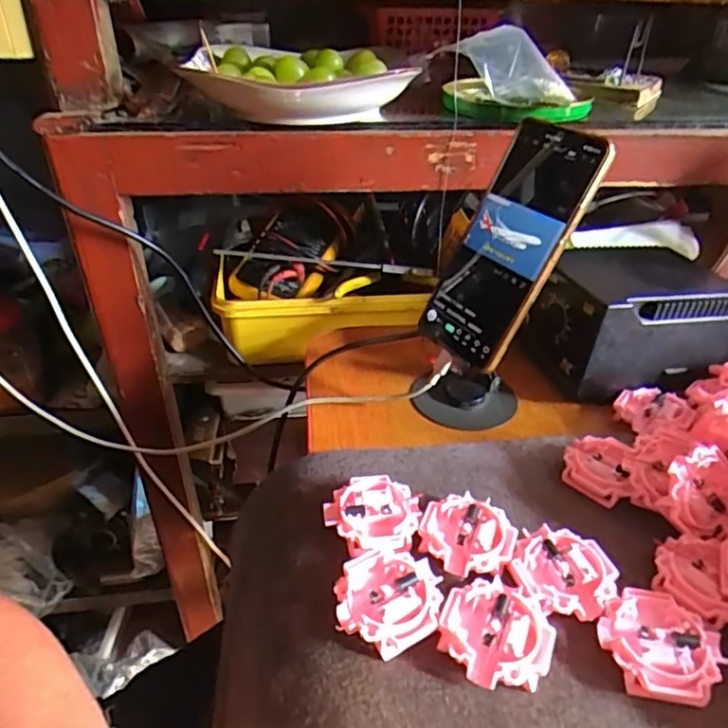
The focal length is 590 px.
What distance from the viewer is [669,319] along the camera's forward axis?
0.438m

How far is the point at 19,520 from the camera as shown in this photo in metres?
0.936

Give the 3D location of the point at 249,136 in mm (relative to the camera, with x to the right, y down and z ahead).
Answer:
(-91, -180, 465)

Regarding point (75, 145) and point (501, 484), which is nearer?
point (501, 484)

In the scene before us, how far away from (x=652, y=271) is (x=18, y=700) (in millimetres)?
520

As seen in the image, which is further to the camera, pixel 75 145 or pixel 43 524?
pixel 43 524

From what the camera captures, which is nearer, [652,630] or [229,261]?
[652,630]

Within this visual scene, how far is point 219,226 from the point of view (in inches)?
29.15

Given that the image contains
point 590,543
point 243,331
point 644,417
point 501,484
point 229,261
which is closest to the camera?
point 590,543

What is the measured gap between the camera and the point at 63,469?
35.21 inches

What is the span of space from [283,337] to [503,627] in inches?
14.60

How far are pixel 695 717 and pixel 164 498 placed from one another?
539 mm

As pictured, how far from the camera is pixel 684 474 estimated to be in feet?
1.107

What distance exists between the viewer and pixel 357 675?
0.277m

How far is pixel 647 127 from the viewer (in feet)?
1.663

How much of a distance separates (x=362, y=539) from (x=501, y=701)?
0.103 m

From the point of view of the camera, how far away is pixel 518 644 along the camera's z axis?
0.905 ft

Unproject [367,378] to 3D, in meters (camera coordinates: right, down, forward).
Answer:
(0.003, 0.012, 0.491)

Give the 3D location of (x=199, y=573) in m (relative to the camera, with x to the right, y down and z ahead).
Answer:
(-0.208, 0.266, 0.741)

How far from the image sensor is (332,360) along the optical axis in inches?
19.62

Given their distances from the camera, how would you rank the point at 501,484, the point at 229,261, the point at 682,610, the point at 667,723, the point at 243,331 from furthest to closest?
the point at 229,261
the point at 243,331
the point at 501,484
the point at 682,610
the point at 667,723

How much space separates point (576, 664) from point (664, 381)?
0.858 feet

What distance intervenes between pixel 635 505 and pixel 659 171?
1.059ft
